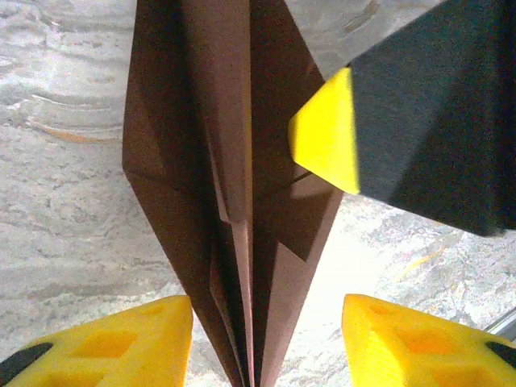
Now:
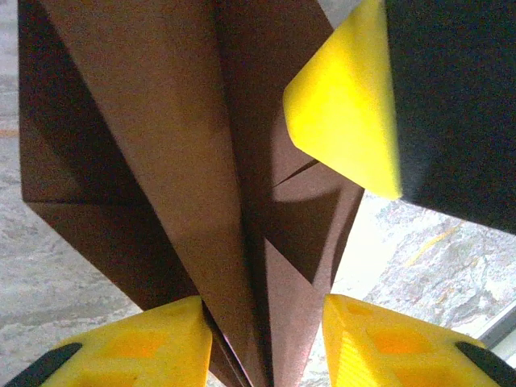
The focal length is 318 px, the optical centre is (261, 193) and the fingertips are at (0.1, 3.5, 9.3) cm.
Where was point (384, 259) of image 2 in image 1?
[375, 273]
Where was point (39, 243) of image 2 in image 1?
[97, 228]
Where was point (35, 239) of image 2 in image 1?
[94, 224]
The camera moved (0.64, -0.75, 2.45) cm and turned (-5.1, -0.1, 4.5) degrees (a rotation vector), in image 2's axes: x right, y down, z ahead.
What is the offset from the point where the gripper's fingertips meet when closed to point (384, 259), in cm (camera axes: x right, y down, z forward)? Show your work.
Same point in image 1: (375, 273)
Lens distortion: small
With the camera's turn undone = (375, 273) rotated by (5.1, 0.1, -4.5) degrees = (378, 235)
Parallax in y = 235 - 259 = -24 px
Pixels from centre = 235 - 193 = 42 px
Depth = (focal length × move down - pixels from centre × move ahead) / parallax = (318 × (-0.75) - 42 × 2.45) / (-24) = (-238.5 - 102.9) / (-24) = -341.4 / (-24) = 14.2 cm
Right of the camera = (x - centre x) × depth / focal length = (384 - 261) × 14.2 / 318 = 5.5 cm
Down from the camera = (y - centre y) × depth / focal length = (259 - 193) × 14.2 / 318 = 2.9 cm
Offset = (right, down, depth) - fingertips = (5.5, 2.9, 14.2) - (0.1, 3.5, 9.3) = (5.4, -0.6, 4.9) cm
Is that point where the fingertips would close? no
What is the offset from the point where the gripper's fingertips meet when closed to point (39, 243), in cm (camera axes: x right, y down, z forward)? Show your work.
Same point in image 1: (97, 228)
Lens distortion: small
With the camera's turn undone = (97, 228) rotated by (5.1, 0.1, -4.5) degrees = (101, 212)
Parallax in x = 101 - 39 = 62 px
Pixels from centre = 101 - 261 = -160 px
Depth = (focal length × move right - pixels from centre × move ahead) / parallax = (318 × 0.64 - (-160) × 2.45) / 62 = (203.52 - (-392)) / 62 = 595.52 / 62 = 9.6 cm
Right of the camera = (x - centre x) × depth / focal length = (39 - 261) × 9.6 / 318 = -6.7 cm
Down from the camera = (y - centre y) × depth / focal length = (243 - 193) × 9.6 / 318 = 1.5 cm
Offset = (right, down, depth) - fingertips = (-6.7, 1.5, 9.6) - (0.1, 3.5, 9.3) = (-6.8, -2.0, 0.3) cm
Is that point where the fingertips would close? no
